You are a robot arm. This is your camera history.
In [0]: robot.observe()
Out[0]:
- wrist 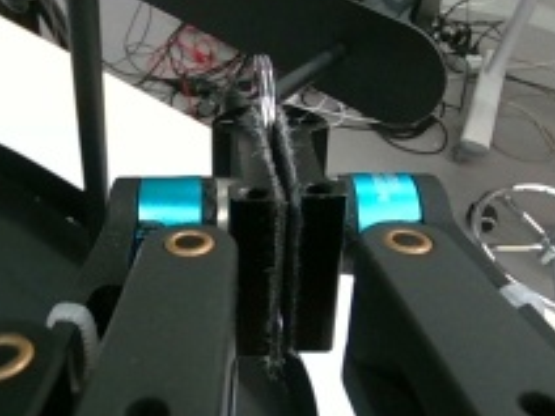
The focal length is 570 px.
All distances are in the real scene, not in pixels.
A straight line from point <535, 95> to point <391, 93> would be 173.9 cm long.
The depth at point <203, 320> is 6.2 cm.
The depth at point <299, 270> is 9.6 cm.
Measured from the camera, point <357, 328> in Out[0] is 7.9 cm away.
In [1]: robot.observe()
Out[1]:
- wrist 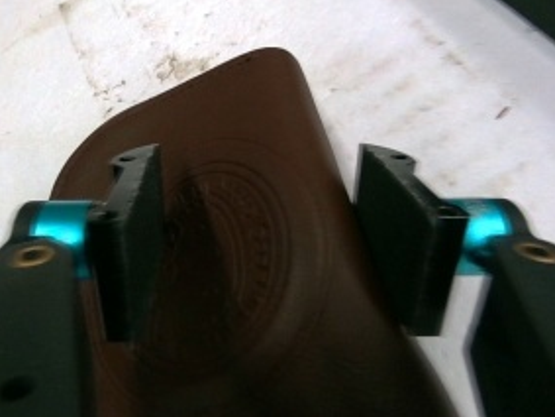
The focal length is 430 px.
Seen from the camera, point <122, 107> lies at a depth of 15.9 cm.
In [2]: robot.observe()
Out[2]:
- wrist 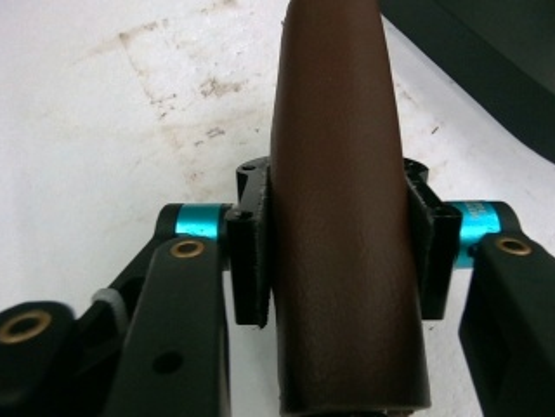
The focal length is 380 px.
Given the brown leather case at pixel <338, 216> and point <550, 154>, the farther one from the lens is point <550, 154>.
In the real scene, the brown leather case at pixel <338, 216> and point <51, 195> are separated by 15.1 cm, point to point.
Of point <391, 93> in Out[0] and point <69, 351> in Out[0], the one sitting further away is point <391, 93> in Out[0].
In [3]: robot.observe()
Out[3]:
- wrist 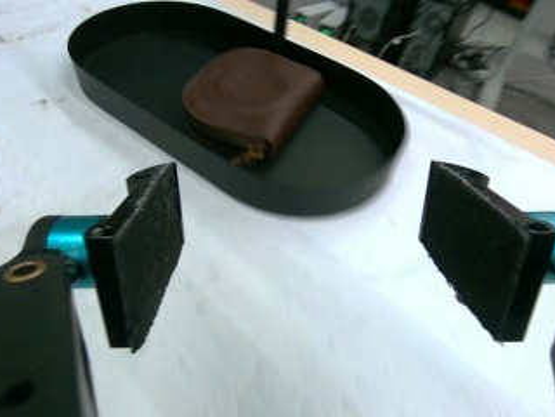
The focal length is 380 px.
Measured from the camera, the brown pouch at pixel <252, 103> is 27.1 cm away.
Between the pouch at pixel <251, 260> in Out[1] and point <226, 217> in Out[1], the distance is 1.3 cm.
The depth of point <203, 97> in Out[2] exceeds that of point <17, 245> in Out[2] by 3.5 cm.
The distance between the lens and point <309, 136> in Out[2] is 9.2 cm.
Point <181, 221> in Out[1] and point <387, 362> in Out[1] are 5.9 cm apart.
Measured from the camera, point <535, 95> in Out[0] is 171.4 cm away.
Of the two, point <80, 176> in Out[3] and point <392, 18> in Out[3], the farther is point <392, 18> in Out[3].
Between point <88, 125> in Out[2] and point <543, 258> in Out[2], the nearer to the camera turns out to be point <543, 258> in Out[2].
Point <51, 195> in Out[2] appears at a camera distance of 17.8 cm.
